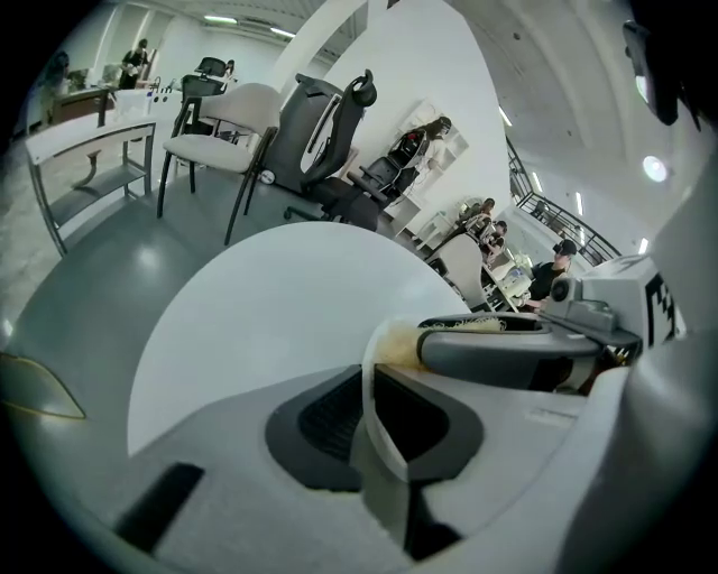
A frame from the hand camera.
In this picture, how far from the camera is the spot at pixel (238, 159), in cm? approx. 55.2cm
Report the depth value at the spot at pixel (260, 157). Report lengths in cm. approx. 68.2cm
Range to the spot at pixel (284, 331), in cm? approx. 10.5cm
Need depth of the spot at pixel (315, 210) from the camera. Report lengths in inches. approx. 59.9in
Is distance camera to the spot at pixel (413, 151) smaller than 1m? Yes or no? no
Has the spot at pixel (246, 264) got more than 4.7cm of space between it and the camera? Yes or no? yes
